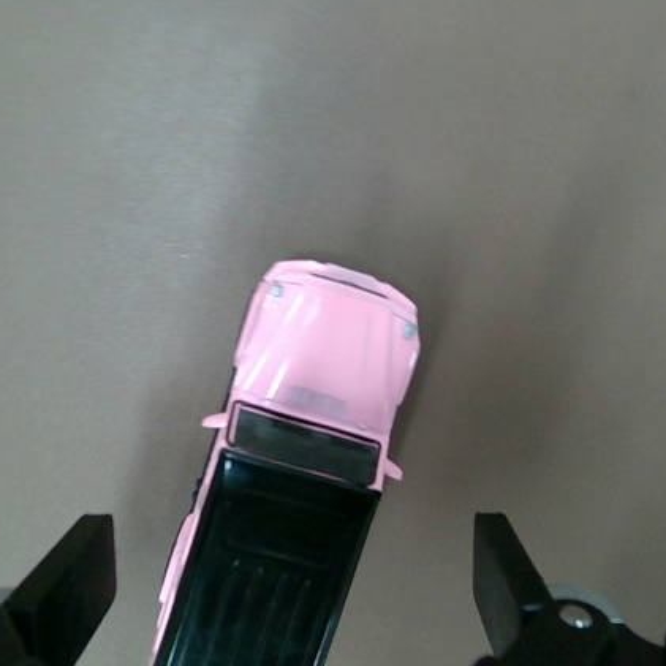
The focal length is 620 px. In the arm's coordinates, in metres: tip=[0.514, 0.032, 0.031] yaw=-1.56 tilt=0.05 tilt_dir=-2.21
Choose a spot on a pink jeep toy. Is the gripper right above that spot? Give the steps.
Pink jeep toy: pixel (296, 461)
Going straight down, the gripper lands at: (295, 525)
Error right in the picture ≈ 0.001 m
Error up in the picture ≈ 0.020 m
Picture right, in the arm's axes = (cos(yaw), sin(yaw)) = (cos(-1.56), sin(-1.56)) = (0.011, -1.000)
Picture up, in the arm's axes = (-sin(yaw), cos(yaw)) = (1.000, 0.011)
Move = error right × picture right + error up × picture up = 0.001 × (0.011, -1.000) + 0.020 × (1.000, 0.011) = (0.020, -0.001) m
Goal = tip + move = (0.514, 0.032) + (0.020, -0.001) = (0.534, 0.031) m
Distance to move = √(0.020² + (-0.001)²) = 0.02002 m
Lined up (within 0.02 m)? 0.02002 ≥ 0.02, so no
